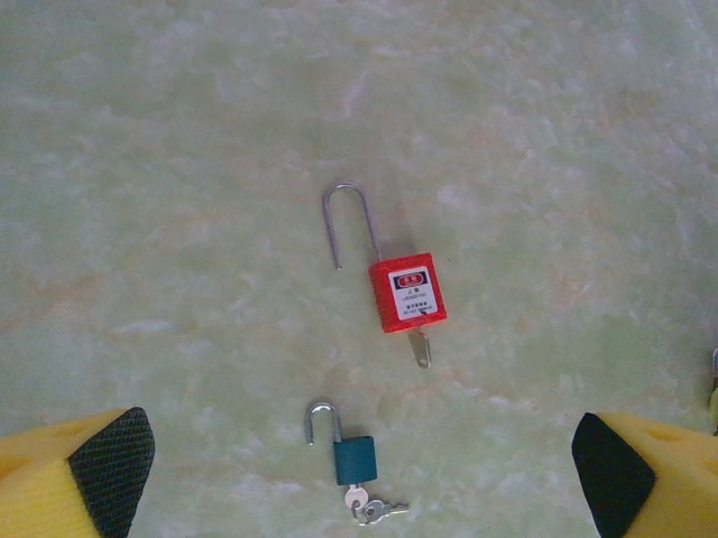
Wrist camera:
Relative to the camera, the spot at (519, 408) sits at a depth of 31.1 cm.
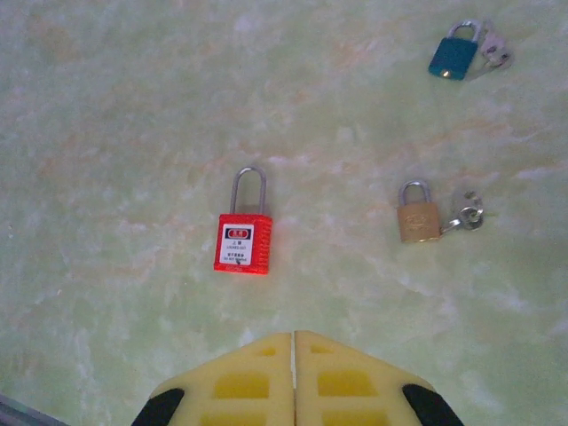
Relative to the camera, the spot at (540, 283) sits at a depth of 20.1 cm.
